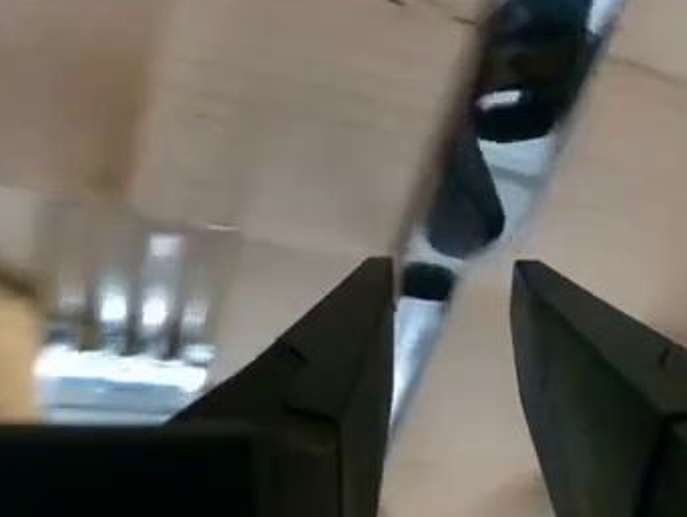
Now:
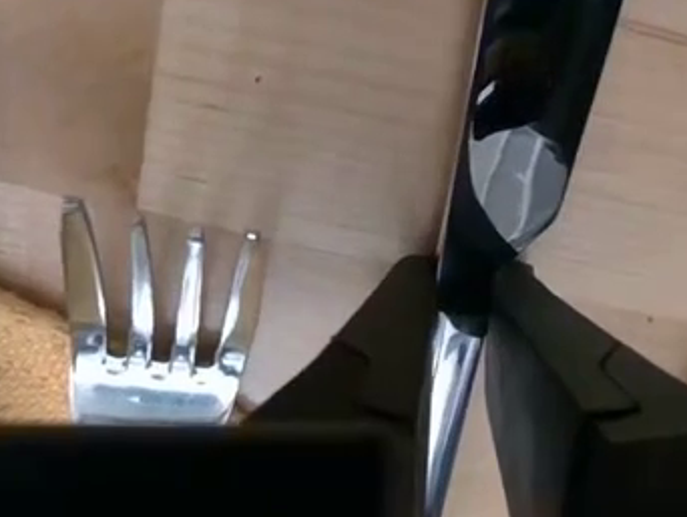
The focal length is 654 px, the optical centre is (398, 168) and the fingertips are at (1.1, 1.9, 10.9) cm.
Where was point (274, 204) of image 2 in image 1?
[257, 203]
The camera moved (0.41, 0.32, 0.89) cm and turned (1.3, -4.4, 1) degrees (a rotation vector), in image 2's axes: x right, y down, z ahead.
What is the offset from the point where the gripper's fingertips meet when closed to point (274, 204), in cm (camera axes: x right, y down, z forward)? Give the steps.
In image 1: (257, 203)
Lens distortion: small
Without the rotation = (257, 203) rotated by (-1.3, 4.4, -1) degrees = (309, 219)
Shift in x = 309 - 274 = 35 px
Pixels from centre = 309 - 398 = -89 px
Depth = (focal length × move right - pixels from centre × move ahead) / shift = (654 × 0.41 - (-89) × 0.89) / 35 = (268.14 - (-79.21)) / 35 = 347.35 / 35 = 9.9 cm
Right of the camera = (x - centre x) × depth / focal length = (274 - 398) × 9.9 / 654 = -1.9 cm
Down from the camera = (y - centre y) × depth / focal length = (204 - 168) × 9.9 / 654 = 0.5 cm
From the fingertips = (right, down, depth) - fingertips = (-1.9, 0.5, 9.9) - (1.1, 1.9, 10.9) = (-3.0, -1.4, -1.0) cm
Would the fingertips close on that exact spot? maybe
